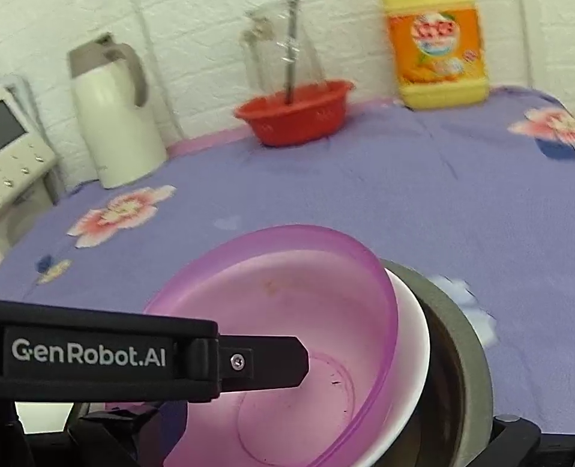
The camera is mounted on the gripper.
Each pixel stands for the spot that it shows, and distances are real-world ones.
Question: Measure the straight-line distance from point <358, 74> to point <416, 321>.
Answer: I get 71.8 centimeters.

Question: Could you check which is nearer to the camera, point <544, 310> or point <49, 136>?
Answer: Point <544, 310>, it seems.

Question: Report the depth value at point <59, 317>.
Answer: Depth: 7.3 centimeters.

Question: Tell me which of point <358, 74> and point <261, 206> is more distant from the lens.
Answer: Point <358, 74> is farther.

